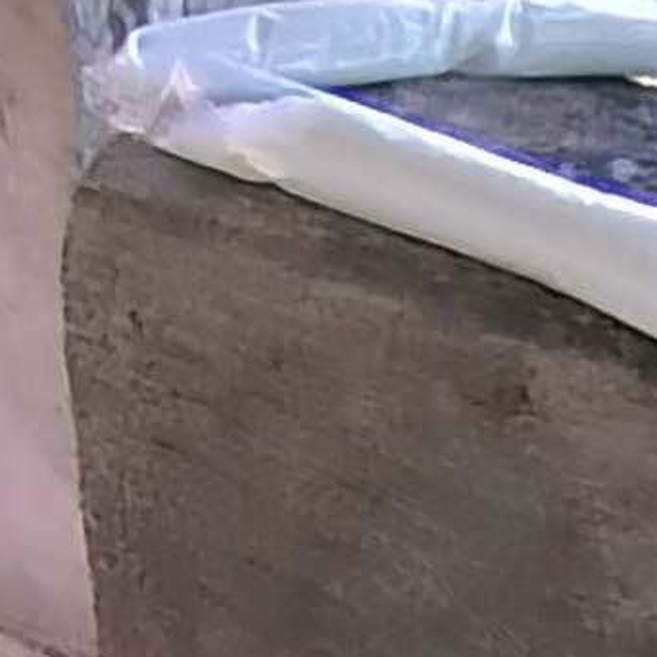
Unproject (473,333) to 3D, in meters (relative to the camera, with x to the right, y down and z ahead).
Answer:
(0.032, 0.001, 0.281)

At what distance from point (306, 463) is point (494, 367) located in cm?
6.2

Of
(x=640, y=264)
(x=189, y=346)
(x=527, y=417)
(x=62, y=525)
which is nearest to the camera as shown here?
(x=640, y=264)

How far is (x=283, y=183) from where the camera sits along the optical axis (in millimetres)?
301

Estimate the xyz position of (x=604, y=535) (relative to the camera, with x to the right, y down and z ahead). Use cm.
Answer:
(6.4, 4.8, 29.7)

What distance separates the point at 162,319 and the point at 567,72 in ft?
0.44

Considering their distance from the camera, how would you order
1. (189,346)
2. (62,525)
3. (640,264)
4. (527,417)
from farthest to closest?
(62,525)
(189,346)
(527,417)
(640,264)

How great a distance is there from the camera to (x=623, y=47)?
1.207 ft

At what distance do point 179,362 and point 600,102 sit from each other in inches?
5.37

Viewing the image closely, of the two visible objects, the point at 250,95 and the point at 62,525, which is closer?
the point at 250,95

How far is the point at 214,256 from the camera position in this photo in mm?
302

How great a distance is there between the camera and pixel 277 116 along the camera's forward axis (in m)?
0.31

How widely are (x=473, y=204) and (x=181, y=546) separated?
0.481 feet

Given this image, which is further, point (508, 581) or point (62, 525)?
point (62, 525)

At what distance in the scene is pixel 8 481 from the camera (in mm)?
1465

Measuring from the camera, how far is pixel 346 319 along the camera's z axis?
293mm

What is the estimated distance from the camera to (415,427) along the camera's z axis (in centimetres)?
29.9

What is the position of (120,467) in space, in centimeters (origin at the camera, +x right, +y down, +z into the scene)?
(-5.9, 4.0, 35.8)

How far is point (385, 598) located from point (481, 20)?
156mm

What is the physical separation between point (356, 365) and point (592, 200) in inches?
2.61

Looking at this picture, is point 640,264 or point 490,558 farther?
point 490,558

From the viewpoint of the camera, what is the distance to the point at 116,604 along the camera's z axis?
0.40 metres

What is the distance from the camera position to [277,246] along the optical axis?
294 millimetres
